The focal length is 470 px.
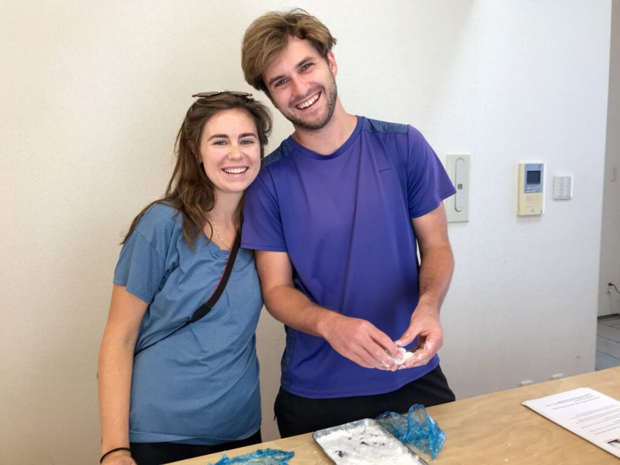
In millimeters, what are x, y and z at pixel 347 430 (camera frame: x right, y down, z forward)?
(91, 485, 1161)

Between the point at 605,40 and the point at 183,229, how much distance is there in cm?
248

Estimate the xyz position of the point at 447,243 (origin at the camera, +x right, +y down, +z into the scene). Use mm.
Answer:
(441, 36, 1516)

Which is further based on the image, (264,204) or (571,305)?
(571,305)

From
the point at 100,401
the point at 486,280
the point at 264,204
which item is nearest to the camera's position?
the point at 100,401

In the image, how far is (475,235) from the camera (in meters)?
2.35

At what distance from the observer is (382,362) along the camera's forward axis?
1108 millimetres

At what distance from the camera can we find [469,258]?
2.35 m

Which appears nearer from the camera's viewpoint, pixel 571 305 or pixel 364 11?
pixel 364 11

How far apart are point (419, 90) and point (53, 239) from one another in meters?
1.63

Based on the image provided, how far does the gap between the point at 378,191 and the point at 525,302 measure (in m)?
1.52

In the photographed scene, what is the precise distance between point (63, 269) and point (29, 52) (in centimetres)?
75

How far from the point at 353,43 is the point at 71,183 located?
126cm

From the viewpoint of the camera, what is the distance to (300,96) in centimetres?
137

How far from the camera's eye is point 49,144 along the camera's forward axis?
5.41 feet

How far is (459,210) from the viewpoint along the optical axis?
2.29 m

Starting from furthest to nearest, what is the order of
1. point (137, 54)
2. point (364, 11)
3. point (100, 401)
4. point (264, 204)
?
1. point (364, 11)
2. point (137, 54)
3. point (264, 204)
4. point (100, 401)

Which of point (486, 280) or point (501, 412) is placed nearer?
point (501, 412)

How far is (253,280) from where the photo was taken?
137cm

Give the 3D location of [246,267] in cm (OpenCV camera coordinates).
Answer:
(-18, 10, 137)

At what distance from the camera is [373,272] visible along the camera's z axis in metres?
1.41

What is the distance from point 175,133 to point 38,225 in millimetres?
585

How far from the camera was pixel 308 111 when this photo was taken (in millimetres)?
1383
